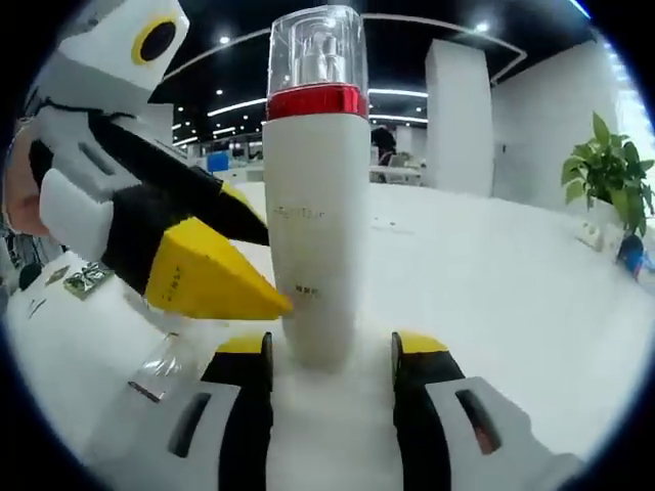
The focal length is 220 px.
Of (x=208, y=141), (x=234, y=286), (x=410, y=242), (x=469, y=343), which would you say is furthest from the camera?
(x=208, y=141)

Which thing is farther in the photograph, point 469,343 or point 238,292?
point 469,343

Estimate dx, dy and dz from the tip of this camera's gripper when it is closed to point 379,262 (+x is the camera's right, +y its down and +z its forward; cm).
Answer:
(3.9, -3.3, 9.5)

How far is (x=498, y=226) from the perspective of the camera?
35.2 cm

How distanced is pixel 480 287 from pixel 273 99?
0.21 m

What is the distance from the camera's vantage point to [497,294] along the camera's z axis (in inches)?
6.08

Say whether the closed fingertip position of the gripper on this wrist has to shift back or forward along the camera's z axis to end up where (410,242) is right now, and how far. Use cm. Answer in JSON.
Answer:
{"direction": "forward", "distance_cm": 14.2}

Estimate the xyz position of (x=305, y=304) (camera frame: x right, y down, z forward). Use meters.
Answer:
(-0.010, 0.025, 0.083)

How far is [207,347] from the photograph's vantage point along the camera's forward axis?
0.11 metres

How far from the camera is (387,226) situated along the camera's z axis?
33.4cm

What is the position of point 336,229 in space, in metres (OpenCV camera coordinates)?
(0.002, -0.004, 0.073)

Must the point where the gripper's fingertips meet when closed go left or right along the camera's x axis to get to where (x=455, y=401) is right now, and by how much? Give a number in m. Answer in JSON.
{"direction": "right", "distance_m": 0.028}

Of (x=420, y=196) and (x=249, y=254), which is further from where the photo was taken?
(x=420, y=196)

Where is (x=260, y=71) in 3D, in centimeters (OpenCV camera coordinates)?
(-131.7, -316.1, 294.0)

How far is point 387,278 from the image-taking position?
0.19 meters

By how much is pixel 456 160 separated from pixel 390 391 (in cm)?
268.1

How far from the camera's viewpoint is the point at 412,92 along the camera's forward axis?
3.54m

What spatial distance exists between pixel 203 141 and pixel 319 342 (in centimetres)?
602.1

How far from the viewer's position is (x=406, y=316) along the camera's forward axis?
143 mm

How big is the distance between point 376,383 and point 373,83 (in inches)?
187.23

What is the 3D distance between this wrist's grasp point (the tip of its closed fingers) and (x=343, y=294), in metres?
0.06

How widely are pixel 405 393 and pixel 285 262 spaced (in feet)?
0.22

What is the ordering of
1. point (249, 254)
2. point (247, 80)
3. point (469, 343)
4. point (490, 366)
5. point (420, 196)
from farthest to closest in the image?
point (247, 80) > point (420, 196) > point (249, 254) > point (469, 343) > point (490, 366)

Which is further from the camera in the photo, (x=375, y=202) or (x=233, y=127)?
(x=233, y=127)

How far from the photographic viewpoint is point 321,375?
0.328 feet

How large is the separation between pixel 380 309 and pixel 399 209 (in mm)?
337

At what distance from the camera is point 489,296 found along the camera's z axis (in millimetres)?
154
